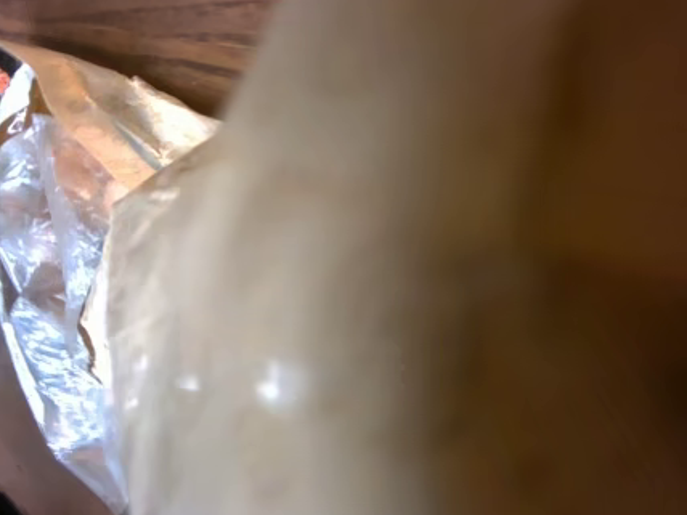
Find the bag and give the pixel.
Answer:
[74,218]

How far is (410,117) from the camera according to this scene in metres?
0.098

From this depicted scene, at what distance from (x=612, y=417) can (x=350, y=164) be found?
67mm

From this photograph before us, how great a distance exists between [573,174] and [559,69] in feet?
0.054

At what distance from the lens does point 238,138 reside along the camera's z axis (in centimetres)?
12.1

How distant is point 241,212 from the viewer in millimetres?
125

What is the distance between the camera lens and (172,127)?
0.433 feet

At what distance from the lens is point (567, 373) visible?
9.8 centimetres

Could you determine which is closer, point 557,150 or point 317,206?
point 557,150

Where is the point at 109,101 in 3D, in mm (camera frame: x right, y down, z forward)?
(-66, -44, 140)

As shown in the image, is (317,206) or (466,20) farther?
(317,206)

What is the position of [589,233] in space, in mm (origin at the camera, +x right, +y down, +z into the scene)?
(40, -4, 91)

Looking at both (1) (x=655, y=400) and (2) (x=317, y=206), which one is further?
(2) (x=317, y=206)

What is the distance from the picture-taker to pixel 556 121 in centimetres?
8.7

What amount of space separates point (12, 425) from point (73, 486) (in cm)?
7.3

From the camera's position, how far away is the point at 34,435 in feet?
0.934

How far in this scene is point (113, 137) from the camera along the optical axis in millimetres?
141
